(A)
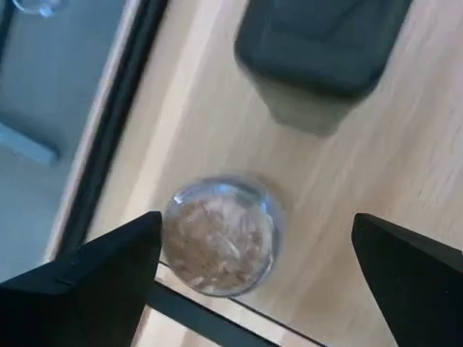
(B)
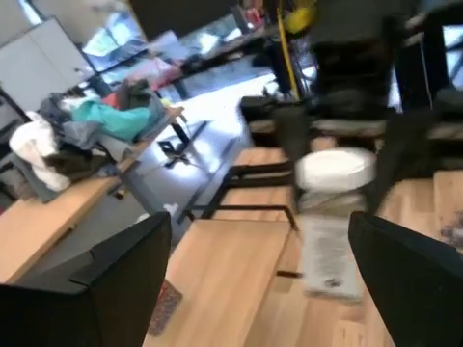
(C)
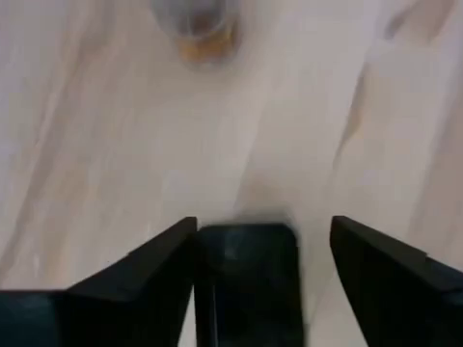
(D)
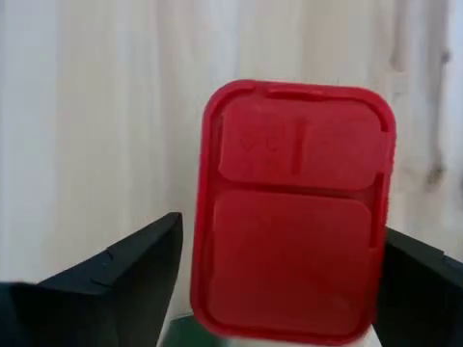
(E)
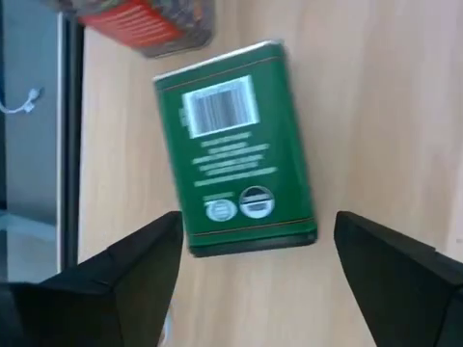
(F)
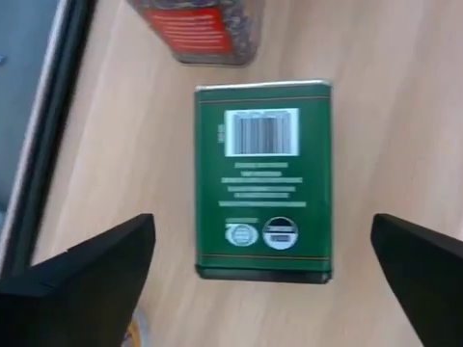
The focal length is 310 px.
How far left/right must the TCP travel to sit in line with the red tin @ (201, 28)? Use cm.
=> left: 2.0
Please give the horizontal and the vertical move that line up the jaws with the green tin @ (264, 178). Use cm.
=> right: 0.5, up: 1.2
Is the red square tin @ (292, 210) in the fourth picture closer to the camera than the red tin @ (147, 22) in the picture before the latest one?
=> yep
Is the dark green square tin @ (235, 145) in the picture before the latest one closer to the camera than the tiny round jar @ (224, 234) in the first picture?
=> nope
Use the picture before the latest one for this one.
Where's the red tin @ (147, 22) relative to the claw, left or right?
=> left
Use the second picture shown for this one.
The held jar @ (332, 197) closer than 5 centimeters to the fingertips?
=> nope
